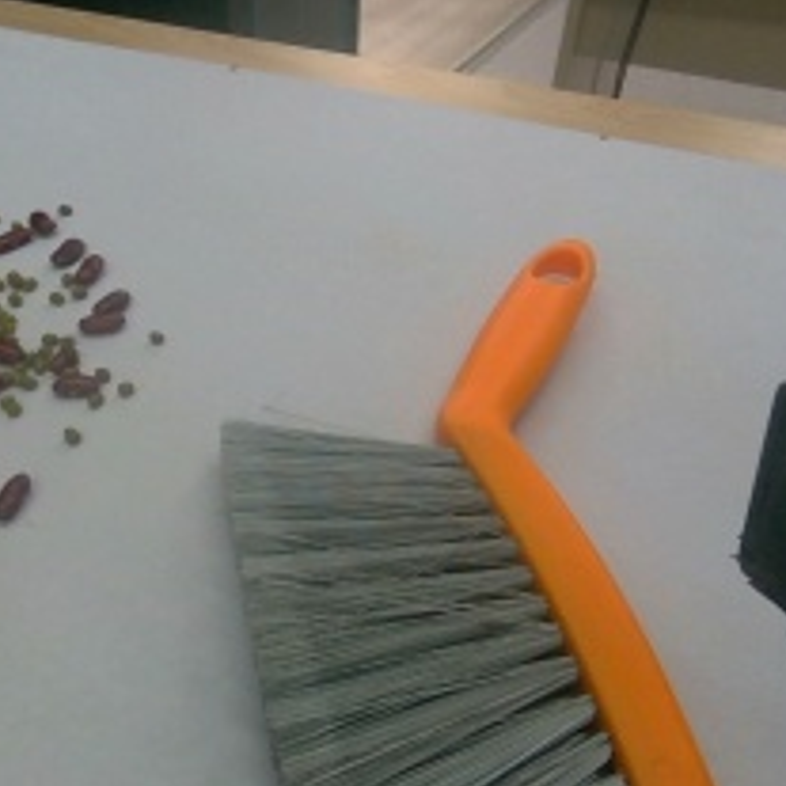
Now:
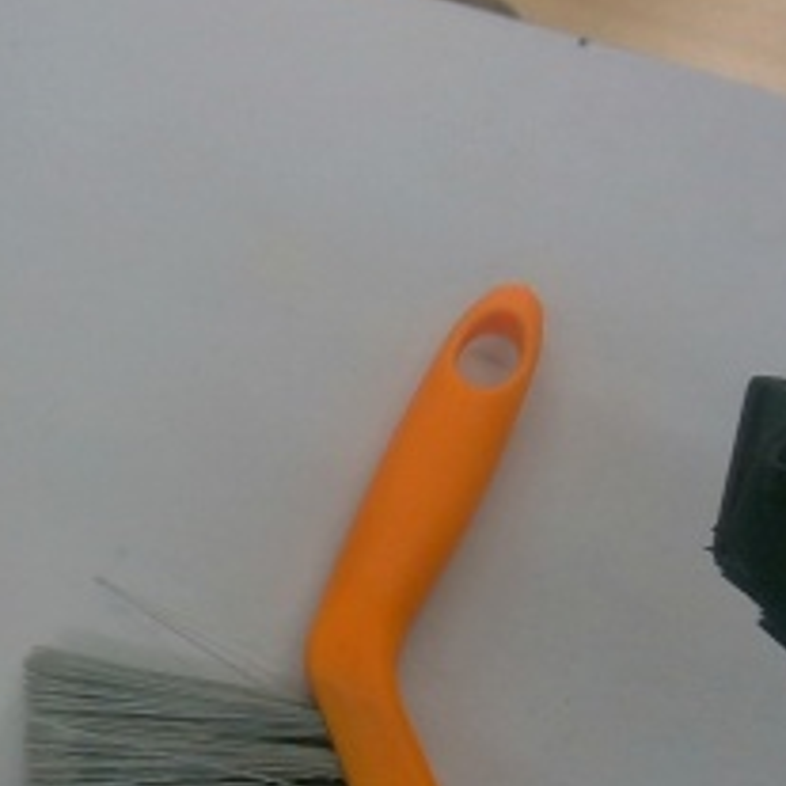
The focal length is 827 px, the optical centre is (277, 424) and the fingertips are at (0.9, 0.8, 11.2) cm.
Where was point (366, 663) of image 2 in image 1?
[492, 418]
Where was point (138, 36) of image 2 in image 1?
[273, 132]
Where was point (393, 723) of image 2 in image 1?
[517, 452]
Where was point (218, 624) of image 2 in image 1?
[365, 425]
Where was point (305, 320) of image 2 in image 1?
[411, 271]
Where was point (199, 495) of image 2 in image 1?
[340, 360]
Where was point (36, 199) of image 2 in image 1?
[203, 210]
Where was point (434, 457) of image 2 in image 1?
[525, 316]
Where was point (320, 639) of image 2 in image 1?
[451, 412]
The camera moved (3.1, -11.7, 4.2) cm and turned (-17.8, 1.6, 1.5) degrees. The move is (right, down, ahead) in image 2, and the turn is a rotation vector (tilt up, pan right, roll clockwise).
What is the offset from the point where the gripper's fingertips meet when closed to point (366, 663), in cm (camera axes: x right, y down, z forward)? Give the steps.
Same point in image 1: (492, 418)
Lens distortion: small
Corrected for the turn = (492, 418) rotated by (17.8, -1.6, -1.5) degrees = (474, 147)
Shift in y = 147 − 663 = -516 px
Pixels from centre = 147 − 424 = -277 px
Depth = (focal length × move down − pixels from centre × move ahead) ÷ shift = (827 × (-11.7) − (-277) × 4.2) ÷ (-516) = (-9675.9 − (-1163.4)) ÷ (-516) = -8512.5 ÷ (-516) = 16.5 cm
Right of the camera = (x − centre x) × depth ÷ focal length = (366 − 277) × 16.5 ÷ 827 = 1.8 cm
Down from the camera = (y − centre y) × depth ÷ focal length = (663 − 424) × 16.5 ÷ 827 = 4.8 cm
From the fingertips = (right, down, depth) − fingertips = (1.8, 4.8, 16.5) − (0.9, 0.8, 11.2) = (0.9, 4.0, 5.3) cm
If I closed now, would that point be between the fingertips? no
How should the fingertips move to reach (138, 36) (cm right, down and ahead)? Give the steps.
Same point in image 1: (273, 132)
Lens distortion: small
Corrected for the turn = (273, 132) rotated by (17.8, -1.6, -1.5) degrees = (234, -205)
Shift in y = -205 − 36 = -241 px
Pixels from centre = -205 − 424 = -629 px
Depth = (focal length × move down − pixels from centre × move ahead) ÷ shift = (827 × (-11.7) − (-629) × 4.2) ÷ (-241) = (-9675.9 − (-2641.8)) ÷ (-241) = -7034.1 ÷ (-241) = 29.2 cm
Right of the camera = (x − centre x) × depth ÷ focal length = (138 − 277) × 29.2 ÷ 827 = -4.9 cm
Down from the camera = (y − centre y) × depth ÷ focal length = (36 − 424) × 29.2 ÷ 827 = -13.7 cm
From the fingertips = (right, down, depth) − fingertips = (-4.9, -13.7, 29.2) − (0.9, 0.8, 11.2) = (-5.8, -14.5, 18.0) cm
If I closed now, would that point be between the fingertips? no
